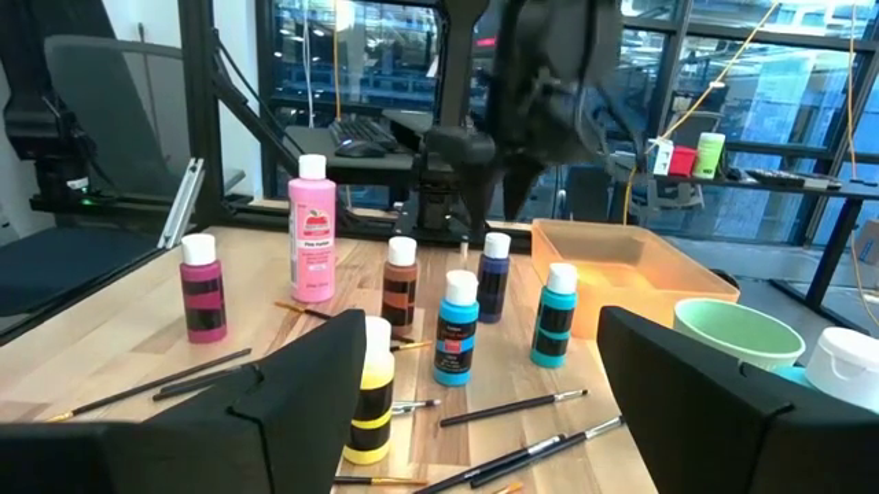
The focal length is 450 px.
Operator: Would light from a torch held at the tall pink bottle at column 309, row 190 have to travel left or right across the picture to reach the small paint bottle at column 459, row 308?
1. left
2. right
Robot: 2
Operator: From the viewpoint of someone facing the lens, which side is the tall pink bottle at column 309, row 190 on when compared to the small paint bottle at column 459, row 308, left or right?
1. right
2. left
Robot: 1
